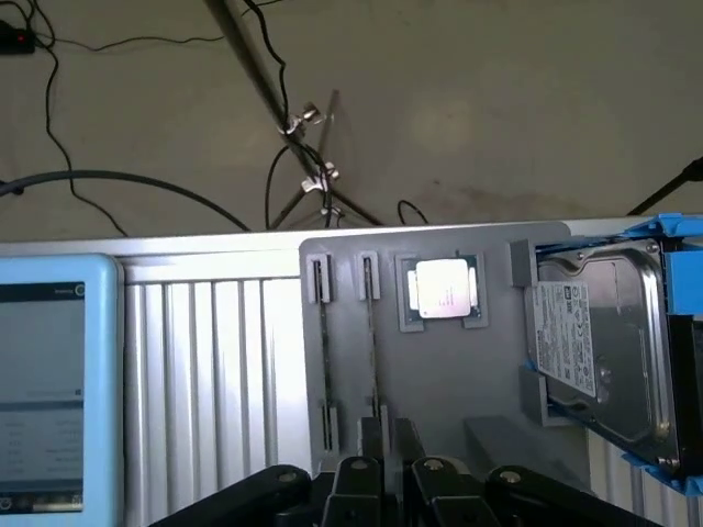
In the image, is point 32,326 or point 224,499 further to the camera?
point 32,326

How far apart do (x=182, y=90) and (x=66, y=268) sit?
1098 mm

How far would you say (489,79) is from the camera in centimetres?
122.2

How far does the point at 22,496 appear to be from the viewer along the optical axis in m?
0.307

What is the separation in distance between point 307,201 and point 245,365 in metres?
0.779

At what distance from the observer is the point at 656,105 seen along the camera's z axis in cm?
120.1

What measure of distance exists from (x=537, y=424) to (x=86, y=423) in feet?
1.083

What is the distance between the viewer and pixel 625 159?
1.194 meters

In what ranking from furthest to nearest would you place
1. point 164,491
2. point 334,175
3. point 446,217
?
1. point 446,217
2. point 334,175
3. point 164,491

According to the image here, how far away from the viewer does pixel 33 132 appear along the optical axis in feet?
4.116

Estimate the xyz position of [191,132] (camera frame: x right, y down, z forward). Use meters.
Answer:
(-0.456, -0.391, 1.233)

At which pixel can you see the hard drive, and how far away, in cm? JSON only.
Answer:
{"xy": [599, 342], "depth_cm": 21.9}

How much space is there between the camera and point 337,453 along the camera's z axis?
30.7 centimetres

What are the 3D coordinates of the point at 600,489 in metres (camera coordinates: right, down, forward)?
(0.191, 0.169, 0.327)

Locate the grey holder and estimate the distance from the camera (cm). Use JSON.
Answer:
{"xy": [461, 384], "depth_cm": 32.5}

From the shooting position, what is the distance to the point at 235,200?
121.4cm

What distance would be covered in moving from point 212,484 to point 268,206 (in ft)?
3.095

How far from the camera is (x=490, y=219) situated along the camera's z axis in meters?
1.197

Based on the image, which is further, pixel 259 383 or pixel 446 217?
pixel 446 217
